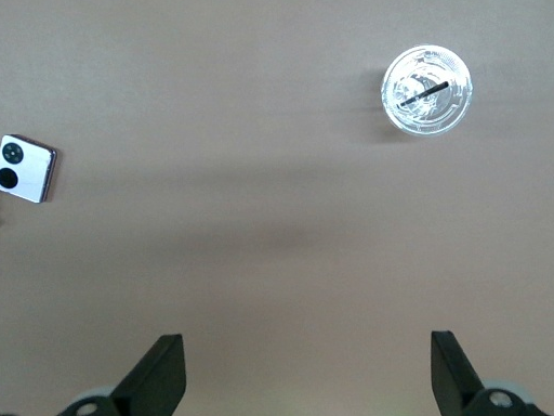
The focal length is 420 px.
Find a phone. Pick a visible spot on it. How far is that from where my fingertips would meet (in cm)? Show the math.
Where the fingertips would meet: at (308, 339), depth ≈ 16.4 cm
Phone: at (25, 168), depth ≈ 61.5 cm
Forward = object depth - fingertip depth = 61.5 - 16.4 = 45.1 cm
Right of the fingertips ≈ -44.9 cm
Down from the fingertips ≈ -8.7 cm
Distance = √(forward² + right² + down²) = √(45.1² + (-44.9)² + (-8.7)²) = 64.2 cm
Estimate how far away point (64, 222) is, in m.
0.648
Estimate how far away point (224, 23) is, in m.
0.585
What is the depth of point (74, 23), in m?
0.592
